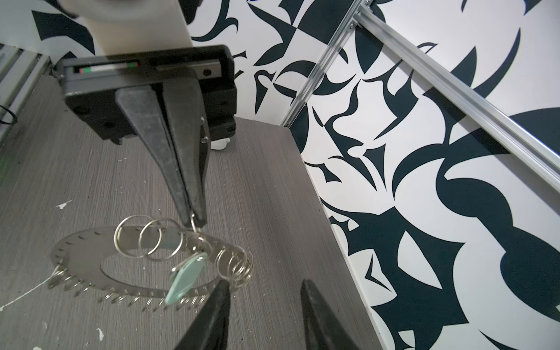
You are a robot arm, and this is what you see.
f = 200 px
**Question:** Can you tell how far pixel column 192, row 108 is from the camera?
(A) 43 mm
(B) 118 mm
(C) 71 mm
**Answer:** (B)

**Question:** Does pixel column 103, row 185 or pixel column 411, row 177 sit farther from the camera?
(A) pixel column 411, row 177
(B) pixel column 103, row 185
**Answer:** (A)

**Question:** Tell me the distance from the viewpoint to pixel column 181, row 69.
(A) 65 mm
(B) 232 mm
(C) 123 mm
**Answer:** (C)

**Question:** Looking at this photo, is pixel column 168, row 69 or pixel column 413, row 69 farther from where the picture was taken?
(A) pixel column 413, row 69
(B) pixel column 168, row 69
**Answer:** (A)

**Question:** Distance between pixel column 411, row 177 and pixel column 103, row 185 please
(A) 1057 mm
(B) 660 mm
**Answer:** (B)

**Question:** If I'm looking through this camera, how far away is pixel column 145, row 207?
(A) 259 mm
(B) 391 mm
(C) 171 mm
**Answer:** (B)

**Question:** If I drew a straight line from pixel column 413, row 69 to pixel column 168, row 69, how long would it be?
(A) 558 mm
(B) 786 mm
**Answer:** (A)

